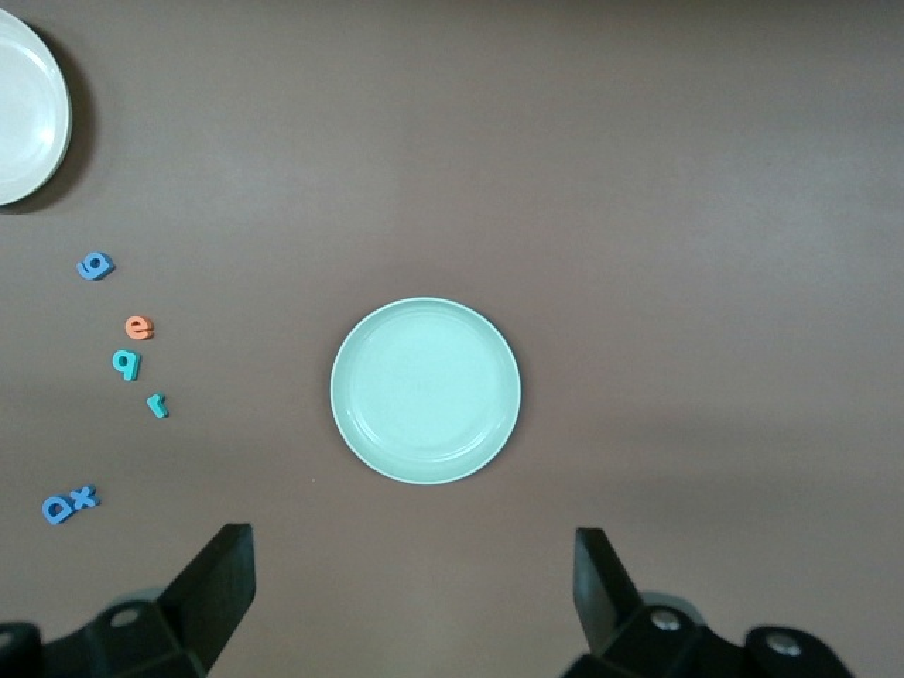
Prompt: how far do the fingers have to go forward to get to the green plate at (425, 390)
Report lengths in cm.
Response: 42 cm

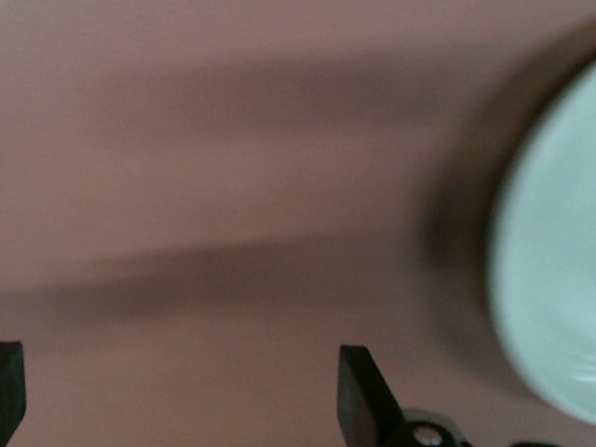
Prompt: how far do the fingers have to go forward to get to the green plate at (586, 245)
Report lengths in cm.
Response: 7 cm

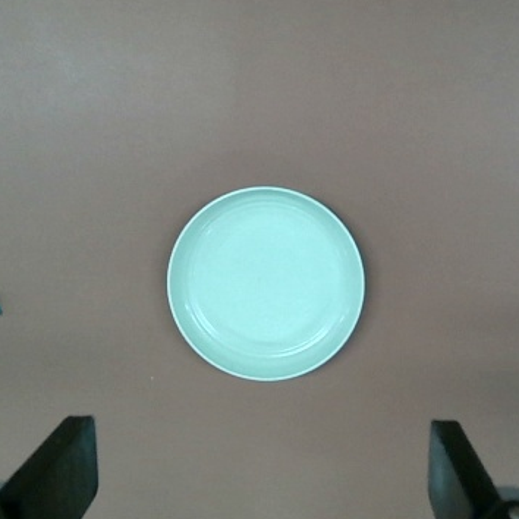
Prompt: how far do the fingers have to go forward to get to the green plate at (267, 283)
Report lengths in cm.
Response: 43 cm

